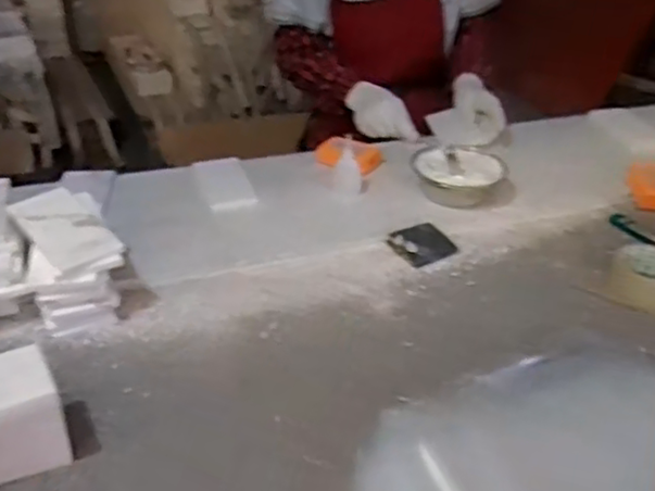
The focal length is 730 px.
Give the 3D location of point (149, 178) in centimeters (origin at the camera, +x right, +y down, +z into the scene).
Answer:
(-29.2, -11.0, 120.5)

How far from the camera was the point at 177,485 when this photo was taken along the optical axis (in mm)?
698

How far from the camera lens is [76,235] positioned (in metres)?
0.869

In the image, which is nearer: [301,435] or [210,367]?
[301,435]

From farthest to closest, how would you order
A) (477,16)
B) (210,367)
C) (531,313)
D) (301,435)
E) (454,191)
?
(477,16) > (454,191) > (531,313) > (210,367) > (301,435)

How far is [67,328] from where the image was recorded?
877 millimetres

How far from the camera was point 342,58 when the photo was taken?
155.3 cm

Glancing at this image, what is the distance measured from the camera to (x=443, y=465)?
0.680 meters

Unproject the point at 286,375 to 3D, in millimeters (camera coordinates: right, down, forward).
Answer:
(-47, 147, 829)

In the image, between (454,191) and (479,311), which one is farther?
(454,191)

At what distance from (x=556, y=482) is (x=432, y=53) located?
1.096m

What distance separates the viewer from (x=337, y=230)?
1.130m

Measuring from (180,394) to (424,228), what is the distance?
1.517 ft

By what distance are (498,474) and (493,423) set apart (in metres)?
0.066

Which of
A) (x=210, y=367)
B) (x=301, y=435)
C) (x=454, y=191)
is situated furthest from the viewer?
(x=454, y=191)

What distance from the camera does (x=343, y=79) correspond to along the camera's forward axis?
150.1cm

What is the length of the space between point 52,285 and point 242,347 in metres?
0.228

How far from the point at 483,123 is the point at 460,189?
292 mm

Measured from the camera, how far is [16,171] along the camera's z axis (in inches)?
64.40

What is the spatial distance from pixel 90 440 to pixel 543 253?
0.674 meters

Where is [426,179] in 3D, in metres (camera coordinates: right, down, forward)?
(0.160, -0.106, 1.177)

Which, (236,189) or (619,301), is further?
(236,189)

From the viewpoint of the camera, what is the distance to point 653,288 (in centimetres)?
96.1
